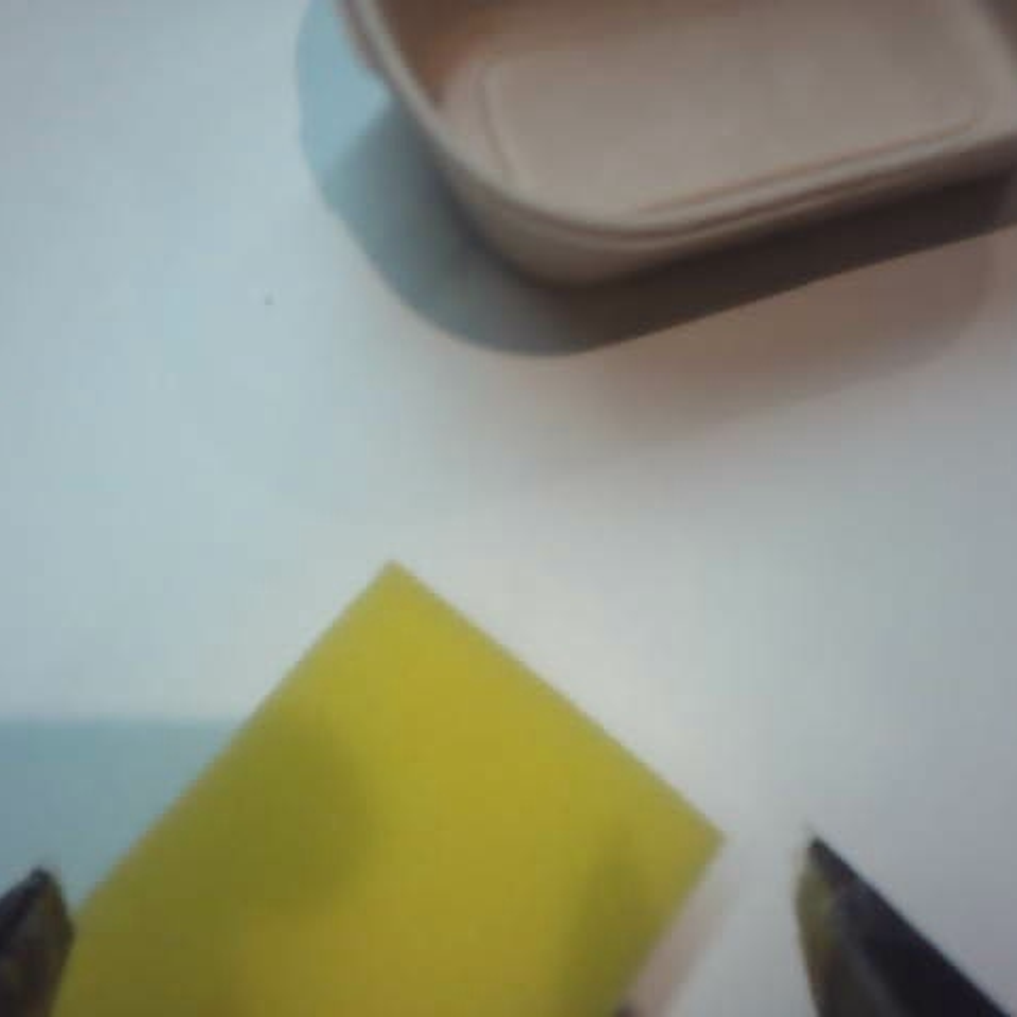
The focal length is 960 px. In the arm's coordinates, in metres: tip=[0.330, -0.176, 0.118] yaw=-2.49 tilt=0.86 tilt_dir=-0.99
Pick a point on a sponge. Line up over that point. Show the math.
Sponge: pixel (399, 829)
Spot straight below the gripper: (427, 883)
Error right in the picture ≈ -0.005 m
Error up in the picture ≈ 0.007 m
Picture right, in the arm's axes = (cos(yaw), sin(yaw)) = (cos(-2.49), sin(-2.49)) = (-0.795, -0.606)
Picture up, in the arm's axes = (-sin(yaw), cos(yaw)) = (0.606, -0.795)
Move = error right * picture right + error up * picture up = -0.005 * (-0.795, -0.606) + 0.007 * (0.606, -0.795) = (0.008, -0.003) m
New position = tip + move = (0.330, -0.176) + (0.008, -0.003) = (0.338, -0.179) m
Length of the move = sqrt(0.008^2 + (-0.003)^2) = 0.009 m
Already lined up (within 0.02 m)? 0.009 < 0.02, so yes
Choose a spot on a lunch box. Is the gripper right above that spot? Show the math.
Lunch box: pixel (566, 242)
Spot straight below the gripper: (427, 883)
Error right in the picture ≈ 0.018 m
Error up in the picture ≈ 0.108 m
Picture right, in the arm's axes = (cos(yaw), sin(yaw)) = (cos(-2.49), sin(-2.49)) = (-0.795, -0.606)
Picture up, in the arm's axes = (-sin(yaw), cos(yaw)) = (0.606, -0.795)
Move = error right * picture right + error up * picture up = 0.018 * (-0.795, -0.606) + 0.108 * (0.606, -0.795) = (0.051, -0.097) m
New position = tip + move = (0.330, -0.176) + (0.051, -0.097) = (0.381, -0.273) m
Length of the move = sqrt(0.051^2 + (-0.097)^2) = 0.110 m
Lined up (within 0.02 m)? 0.110 >= 0.02, so no
